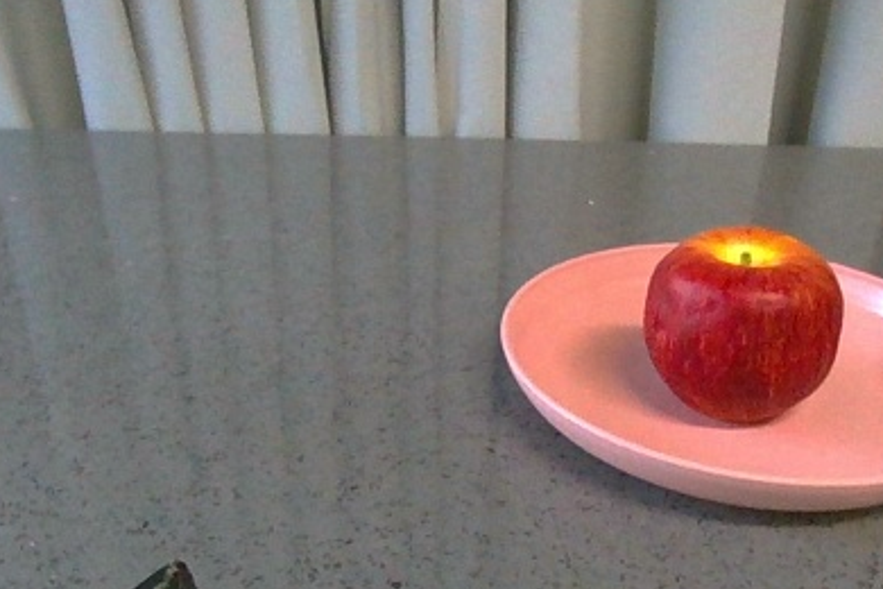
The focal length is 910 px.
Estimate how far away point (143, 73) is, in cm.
71.0
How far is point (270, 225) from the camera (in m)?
0.545
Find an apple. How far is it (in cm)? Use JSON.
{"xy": [746, 302], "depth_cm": 30.7}
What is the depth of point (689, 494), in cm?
31.1
